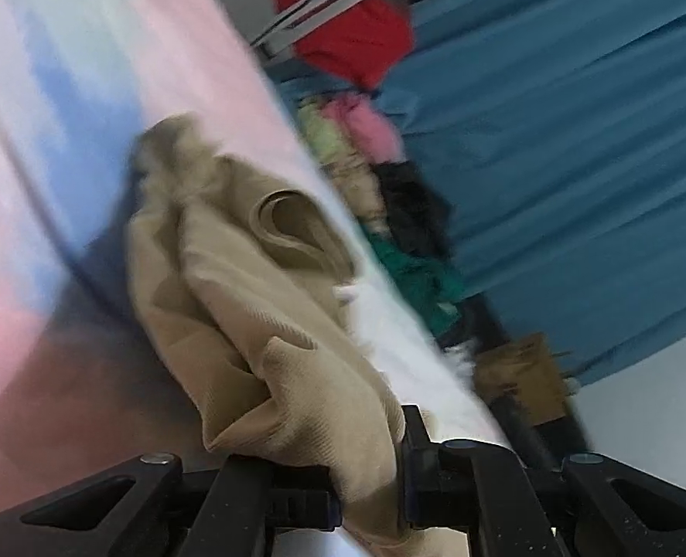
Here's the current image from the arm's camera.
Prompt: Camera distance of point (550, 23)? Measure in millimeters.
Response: 1522 mm.

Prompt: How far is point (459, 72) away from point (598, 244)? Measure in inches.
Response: 31.9 in.

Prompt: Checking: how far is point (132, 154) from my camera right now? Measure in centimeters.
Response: 36.1 cm.

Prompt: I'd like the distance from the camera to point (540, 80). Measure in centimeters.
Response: 161.0 cm.

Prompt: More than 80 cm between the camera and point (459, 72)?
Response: Yes.

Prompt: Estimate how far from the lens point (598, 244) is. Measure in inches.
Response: 75.3 in.

